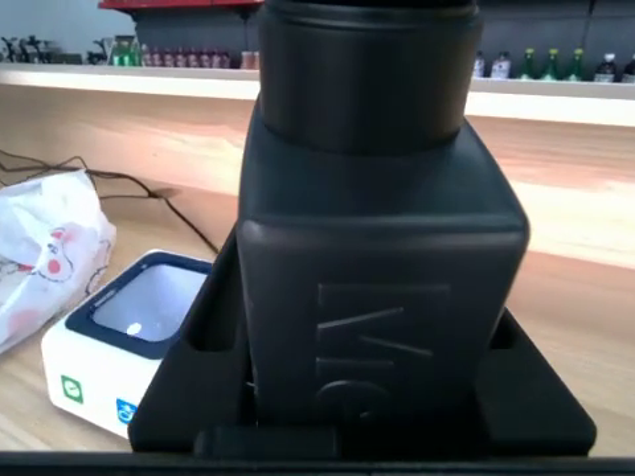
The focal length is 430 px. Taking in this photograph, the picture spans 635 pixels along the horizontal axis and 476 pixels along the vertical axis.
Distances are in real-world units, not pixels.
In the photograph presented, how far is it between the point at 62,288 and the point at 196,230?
202mm

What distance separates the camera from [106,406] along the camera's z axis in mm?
260

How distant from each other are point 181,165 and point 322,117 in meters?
0.64

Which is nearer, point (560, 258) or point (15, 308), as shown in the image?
point (15, 308)

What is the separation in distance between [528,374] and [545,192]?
43.7 cm

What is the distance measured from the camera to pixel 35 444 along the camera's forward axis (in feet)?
0.91

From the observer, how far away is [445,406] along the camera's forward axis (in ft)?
0.24

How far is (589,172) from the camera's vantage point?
43.6 cm

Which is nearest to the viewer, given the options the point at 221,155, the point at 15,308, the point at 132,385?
the point at 132,385

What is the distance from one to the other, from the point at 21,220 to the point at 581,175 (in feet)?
2.01

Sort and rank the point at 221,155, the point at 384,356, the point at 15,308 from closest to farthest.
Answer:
the point at 384,356, the point at 15,308, the point at 221,155

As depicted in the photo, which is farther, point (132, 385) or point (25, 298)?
point (25, 298)

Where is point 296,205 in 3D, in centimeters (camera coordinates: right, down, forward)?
(-0.3, -0.4, 5.6)

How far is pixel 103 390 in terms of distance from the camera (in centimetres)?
25.7

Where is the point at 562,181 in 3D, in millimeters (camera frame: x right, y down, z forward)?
(252, -58, 448)

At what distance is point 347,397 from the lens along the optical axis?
7.3 centimetres

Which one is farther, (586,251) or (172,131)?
(172,131)

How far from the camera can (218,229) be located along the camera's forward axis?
22.12 inches

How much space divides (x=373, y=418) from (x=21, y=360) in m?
0.37

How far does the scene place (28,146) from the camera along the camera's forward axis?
2.624 ft

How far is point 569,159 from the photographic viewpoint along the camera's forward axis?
43.9 cm

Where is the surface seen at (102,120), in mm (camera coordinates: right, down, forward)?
(-355, -193, 698)

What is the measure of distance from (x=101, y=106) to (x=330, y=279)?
75.3 cm
